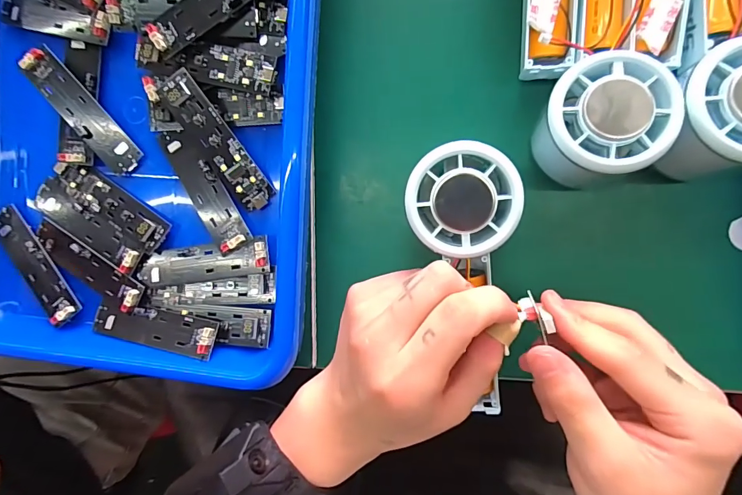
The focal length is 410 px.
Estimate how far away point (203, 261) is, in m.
0.254
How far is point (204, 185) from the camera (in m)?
0.255
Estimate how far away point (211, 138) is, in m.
0.245
